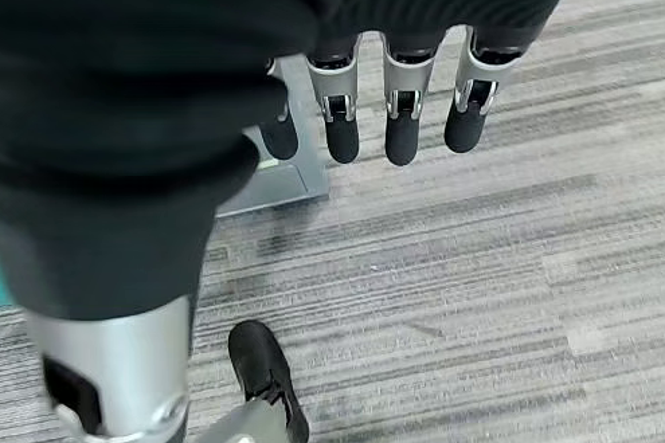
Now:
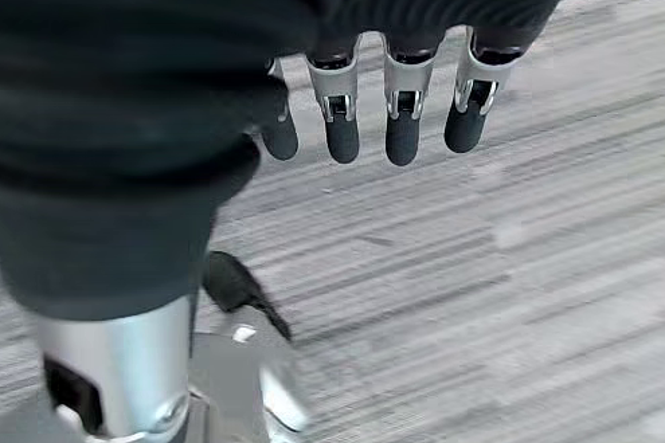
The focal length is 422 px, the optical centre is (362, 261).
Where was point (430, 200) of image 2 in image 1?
[490, 289]
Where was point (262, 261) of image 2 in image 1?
[297, 339]
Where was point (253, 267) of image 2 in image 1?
[286, 345]
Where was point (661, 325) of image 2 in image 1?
out of view
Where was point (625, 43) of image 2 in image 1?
out of view
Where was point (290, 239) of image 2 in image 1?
[328, 319]
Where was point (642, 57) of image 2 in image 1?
out of view
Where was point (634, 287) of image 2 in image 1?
out of view
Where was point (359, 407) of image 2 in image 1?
out of view
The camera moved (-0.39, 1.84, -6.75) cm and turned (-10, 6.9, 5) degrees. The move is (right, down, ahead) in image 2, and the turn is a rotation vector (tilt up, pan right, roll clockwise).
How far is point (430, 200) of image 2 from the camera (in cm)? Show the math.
In image 1: (490, 289)
Lens distortion: small
With the camera's turn undone = (490, 289) rotated by (10, -6.9, -5) degrees = (435, 207)
Parallax in y = 207 − 200 = 7 px, too small to triangulate
Depth by eye ≈ 64.8 cm
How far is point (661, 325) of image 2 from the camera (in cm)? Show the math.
In image 1: out of view, so can't triangulate
Depth by eye ≈ 64.2 cm
